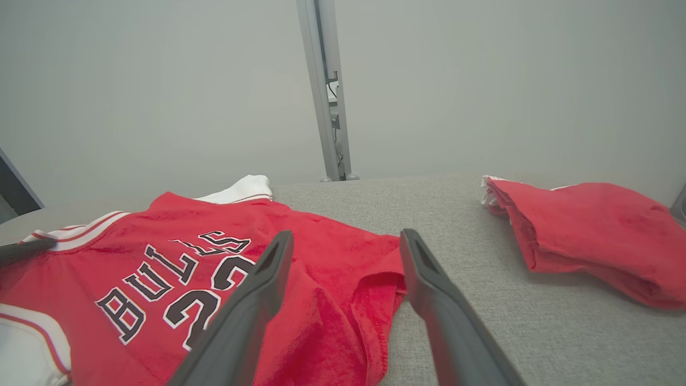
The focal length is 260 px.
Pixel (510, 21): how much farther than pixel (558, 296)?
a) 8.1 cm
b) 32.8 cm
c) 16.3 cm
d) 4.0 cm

b

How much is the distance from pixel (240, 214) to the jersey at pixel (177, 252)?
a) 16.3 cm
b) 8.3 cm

b

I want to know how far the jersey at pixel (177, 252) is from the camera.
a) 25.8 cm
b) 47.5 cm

a

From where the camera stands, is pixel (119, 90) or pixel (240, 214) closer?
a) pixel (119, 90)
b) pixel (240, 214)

b

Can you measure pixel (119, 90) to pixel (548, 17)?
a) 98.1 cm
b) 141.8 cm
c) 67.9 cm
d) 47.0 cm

a

